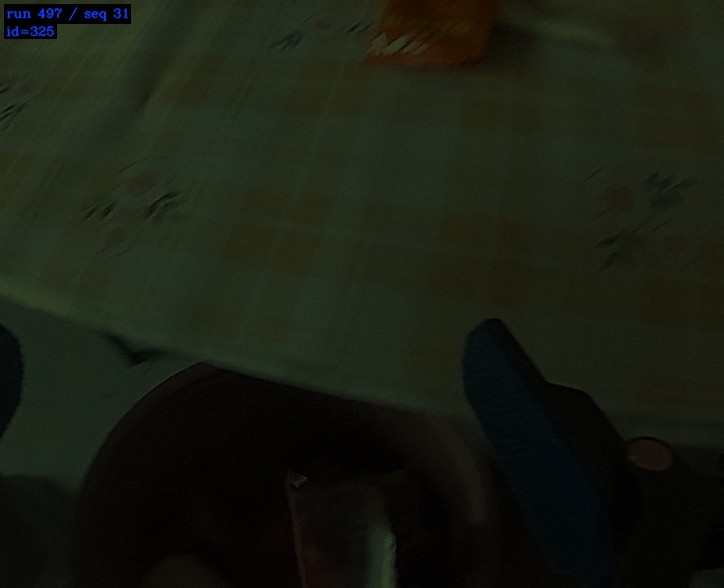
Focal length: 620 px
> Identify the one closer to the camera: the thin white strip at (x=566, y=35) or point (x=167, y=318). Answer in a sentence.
In this photo, of the thin white strip at (x=566, y=35) and point (x=167, y=318), the one closer to the camera is point (x=167, y=318).
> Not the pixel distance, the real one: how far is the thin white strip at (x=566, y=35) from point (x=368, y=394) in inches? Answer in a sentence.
The 3D distance between the thin white strip at (x=566, y=35) and point (x=368, y=394) comes to 9.7 in.
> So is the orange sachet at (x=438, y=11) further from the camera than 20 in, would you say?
Nope.
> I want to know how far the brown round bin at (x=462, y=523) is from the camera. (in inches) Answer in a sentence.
In camera coordinates, the brown round bin at (x=462, y=523) has a depth of 14.5 in.
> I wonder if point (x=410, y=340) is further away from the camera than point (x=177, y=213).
Nope.
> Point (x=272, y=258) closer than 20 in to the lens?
Yep.
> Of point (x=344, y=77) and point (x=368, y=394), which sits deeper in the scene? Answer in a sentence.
Of point (x=344, y=77) and point (x=368, y=394), the one with the larger depth is point (x=344, y=77).
